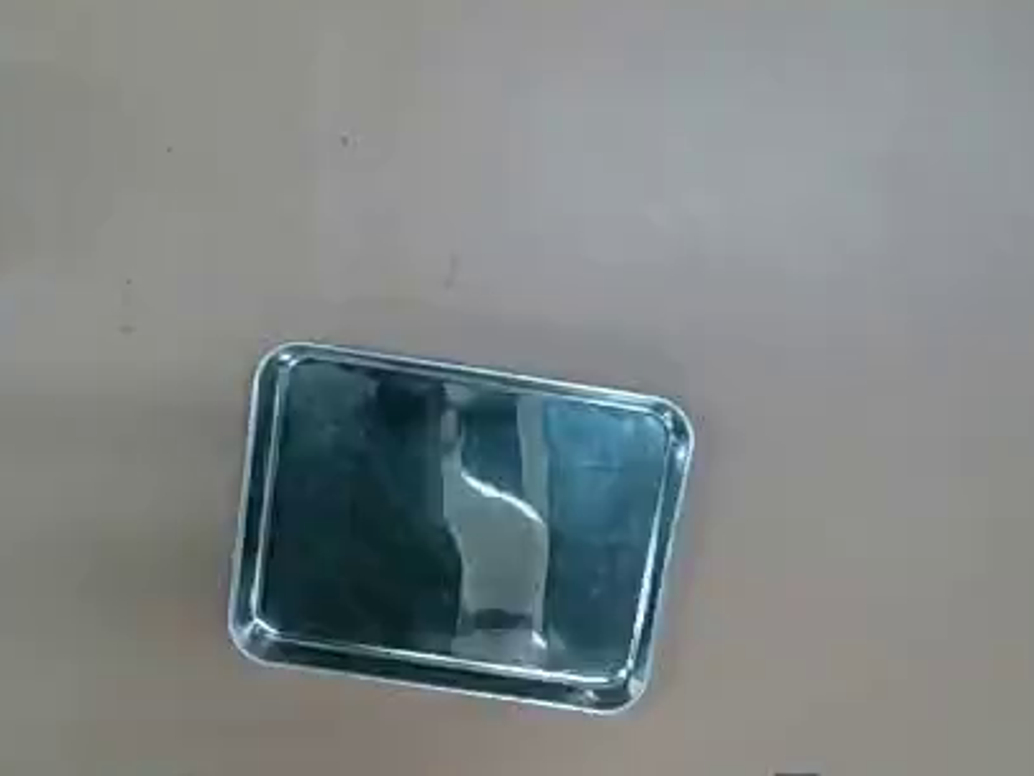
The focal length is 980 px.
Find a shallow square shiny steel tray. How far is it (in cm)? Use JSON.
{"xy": [454, 526], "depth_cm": 61.2}
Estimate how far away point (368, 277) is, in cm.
58.8
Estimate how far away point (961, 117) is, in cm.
57.1
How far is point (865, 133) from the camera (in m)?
0.573
